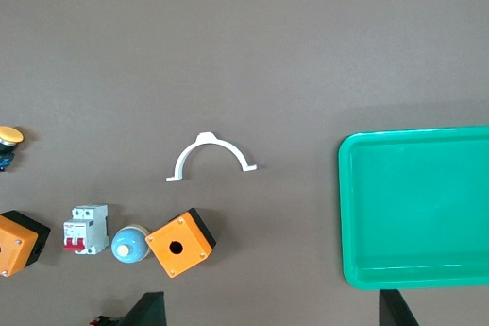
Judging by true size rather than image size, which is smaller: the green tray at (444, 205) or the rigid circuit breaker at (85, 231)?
The rigid circuit breaker.
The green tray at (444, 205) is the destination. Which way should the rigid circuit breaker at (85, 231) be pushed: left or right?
Right.
